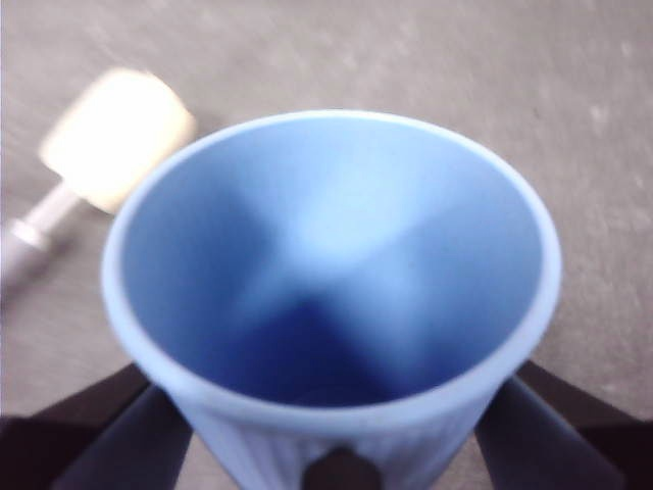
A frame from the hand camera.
Input: How far away from the viewer does pixel (159, 464) sit?
Output: 3.8 in
Input: Estimate how far pixel (293, 338) lies from pixel (159, 464) in the physical scene.
Output: 2.2 in
Input: is pixel (293, 338) more distant from the lens than pixel (117, 469)
Reply YES or NO.
Output: YES
Input: Is the distance from the camera to pixel (267, 372) smaller than the distance from the camera to pixel (289, 99)? Reply YES or NO.
Output: YES
Input: Tell me the distance between the camera and pixel (312, 443).
Output: 2.3 in
Input: the depth at pixel (118, 202)?
Output: 10.7 in
Input: distance between pixel (118, 202) and pixel (289, 99)?
Output: 5.8 in
